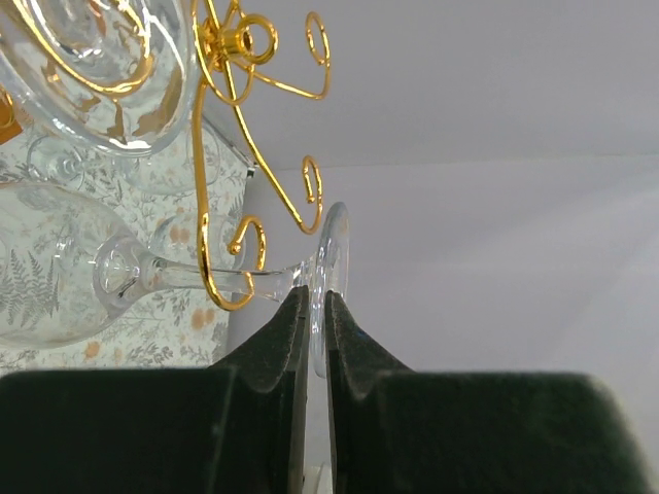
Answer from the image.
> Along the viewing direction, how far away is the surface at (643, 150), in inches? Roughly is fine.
30 in.
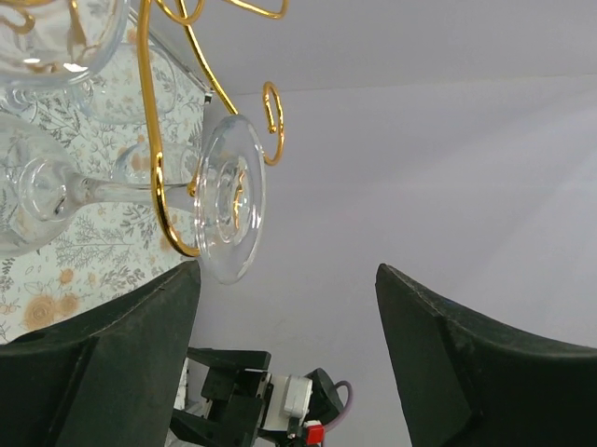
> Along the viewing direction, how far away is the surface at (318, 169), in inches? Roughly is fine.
32 in.
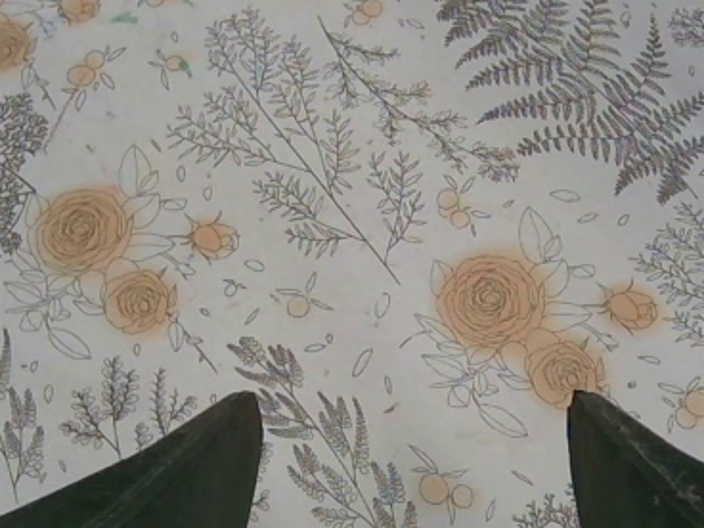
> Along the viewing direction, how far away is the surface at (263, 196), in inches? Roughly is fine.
13 in.
